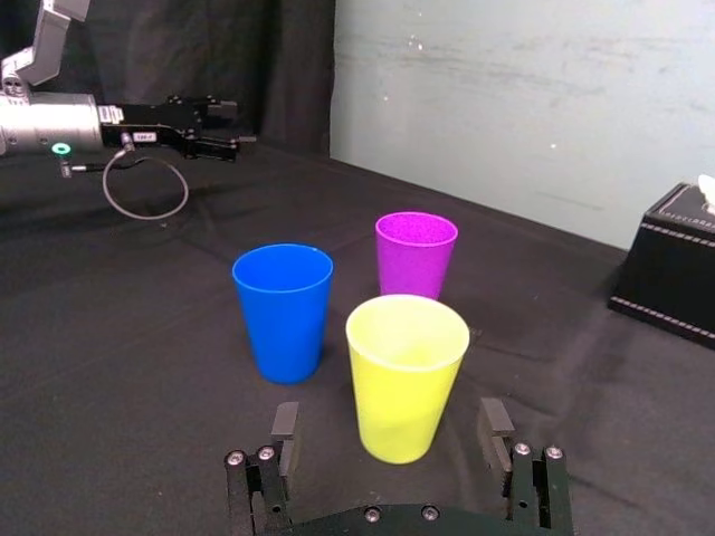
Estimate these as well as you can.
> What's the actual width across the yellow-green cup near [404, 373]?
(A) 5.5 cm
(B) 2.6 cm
(A) 5.5 cm
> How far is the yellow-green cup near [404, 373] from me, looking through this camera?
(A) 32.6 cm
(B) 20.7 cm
(B) 20.7 cm
